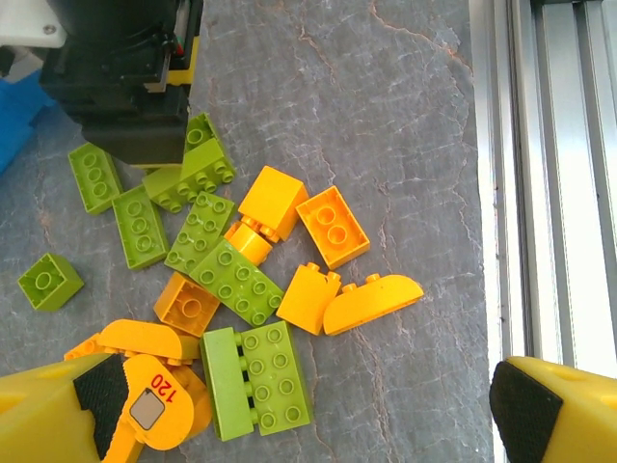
<question>Is the green brick @ (50, 284) lost if only the right half of the frame is kept?</question>
<answer>Yes</answer>
<question>If I push the lime brick @ (140, 227) from its left side, will it move away from the centre or toward the centre of the photo?</question>
<answer>Toward the centre</answer>
<question>Suppose the orange block @ (335, 231) stays put and the green brick @ (50, 284) gets nudged toward it. Seen from the camera, does the green brick @ (50, 284) slide right or left?</question>
<answer>Right</answer>
<question>If a robot asked for the rightmost of the orange block @ (335, 231) and the lime brick @ (140, 227) picked the orange block @ (335, 231), did it make a mistake?</question>
<answer>No</answer>
